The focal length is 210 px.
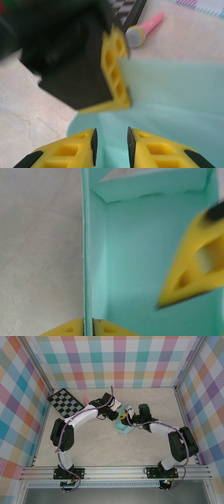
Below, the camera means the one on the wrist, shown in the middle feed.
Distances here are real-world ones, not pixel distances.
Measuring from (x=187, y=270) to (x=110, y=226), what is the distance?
178 mm

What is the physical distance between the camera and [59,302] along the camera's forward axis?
206mm

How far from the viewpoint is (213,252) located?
7.9 cm

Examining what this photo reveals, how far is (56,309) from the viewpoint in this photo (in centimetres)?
20.5

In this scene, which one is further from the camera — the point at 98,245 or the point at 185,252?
the point at 98,245

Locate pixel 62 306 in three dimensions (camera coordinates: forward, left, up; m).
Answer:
(0.207, 0.051, -0.057)

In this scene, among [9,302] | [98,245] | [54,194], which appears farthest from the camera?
[98,245]

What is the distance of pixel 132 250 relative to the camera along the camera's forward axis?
9.83 inches

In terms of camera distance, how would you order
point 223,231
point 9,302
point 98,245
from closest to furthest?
point 223,231 → point 9,302 → point 98,245

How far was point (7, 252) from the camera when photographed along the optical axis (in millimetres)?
196

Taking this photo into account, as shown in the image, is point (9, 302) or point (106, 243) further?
point (106, 243)

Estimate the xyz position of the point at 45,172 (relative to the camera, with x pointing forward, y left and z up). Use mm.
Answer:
(217, 72, 87)

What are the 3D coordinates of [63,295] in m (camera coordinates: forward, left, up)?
(0.209, 0.050, -0.045)

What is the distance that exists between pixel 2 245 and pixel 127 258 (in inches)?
5.45

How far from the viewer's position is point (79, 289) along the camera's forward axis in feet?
0.70

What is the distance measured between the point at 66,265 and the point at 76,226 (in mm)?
43

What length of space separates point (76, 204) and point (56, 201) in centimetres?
2.2

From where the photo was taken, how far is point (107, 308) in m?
0.23

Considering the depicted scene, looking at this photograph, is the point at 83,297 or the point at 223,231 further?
the point at 83,297

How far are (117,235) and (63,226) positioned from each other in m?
0.07

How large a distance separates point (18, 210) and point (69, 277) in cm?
8.9

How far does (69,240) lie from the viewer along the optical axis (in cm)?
21.6

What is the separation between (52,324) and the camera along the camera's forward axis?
0.20 m
